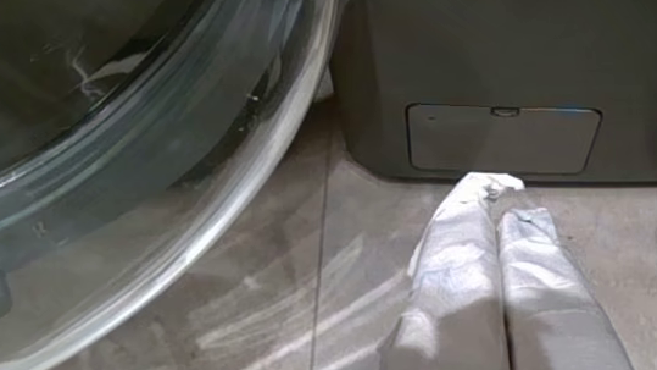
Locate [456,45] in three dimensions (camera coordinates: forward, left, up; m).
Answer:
(0.577, -0.093, 0.099)

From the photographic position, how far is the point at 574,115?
0.64 metres

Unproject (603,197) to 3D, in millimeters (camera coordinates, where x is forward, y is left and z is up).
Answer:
(749, -269, -12)

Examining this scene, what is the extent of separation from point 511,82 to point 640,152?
162mm

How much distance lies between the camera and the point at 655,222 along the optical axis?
730mm

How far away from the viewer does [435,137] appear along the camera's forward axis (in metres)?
0.69

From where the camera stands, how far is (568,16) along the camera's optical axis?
0.54m

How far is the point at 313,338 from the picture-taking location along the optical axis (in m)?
0.72

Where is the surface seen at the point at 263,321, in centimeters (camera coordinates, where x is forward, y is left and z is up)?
(73.5, 5.9, -12.8)

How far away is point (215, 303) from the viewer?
75.0 cm

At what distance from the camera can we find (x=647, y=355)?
0.67 m

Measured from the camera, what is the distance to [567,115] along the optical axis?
25.23 inches

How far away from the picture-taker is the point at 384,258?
74.9cm
